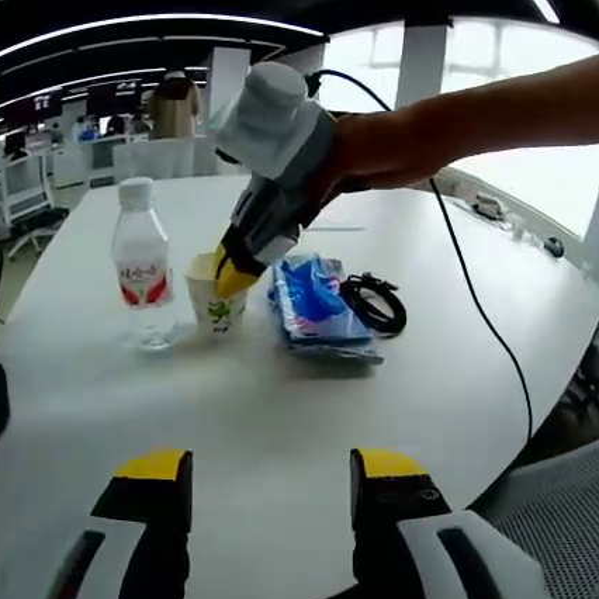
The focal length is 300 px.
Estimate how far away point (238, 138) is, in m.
0.156
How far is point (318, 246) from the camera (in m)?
0.555
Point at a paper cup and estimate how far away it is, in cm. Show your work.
Position in the image: (217, 314)
Endpoints: (206, 254), (227, 333)
Apparent size = √((227 − 206)² + (333 − 254)²) = 82 px
Real size ≈ 8.9 cm
Distance from the camera = focal length × real size ÷ apparent size = 300 × 8.9 ÷ 82 = 32.6 cm
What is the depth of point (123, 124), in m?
2.057
